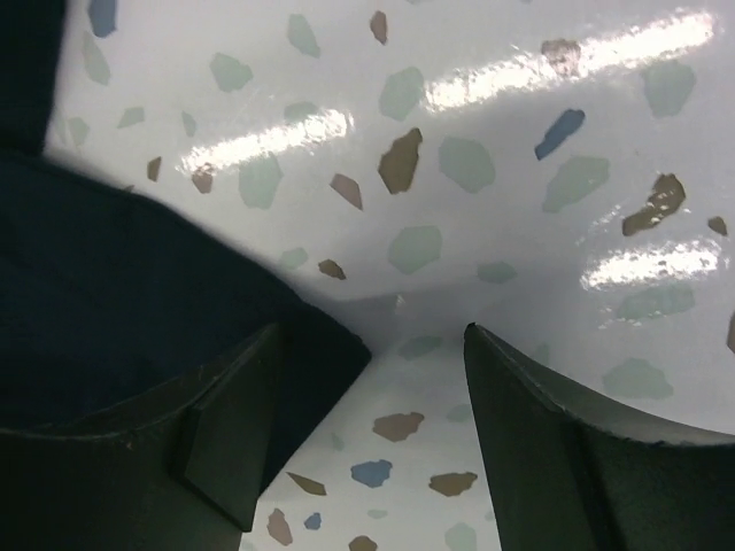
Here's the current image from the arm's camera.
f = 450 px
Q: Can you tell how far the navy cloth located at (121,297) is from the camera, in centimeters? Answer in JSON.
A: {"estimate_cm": 17.9}
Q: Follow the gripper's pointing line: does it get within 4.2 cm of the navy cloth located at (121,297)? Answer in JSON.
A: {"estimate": false}
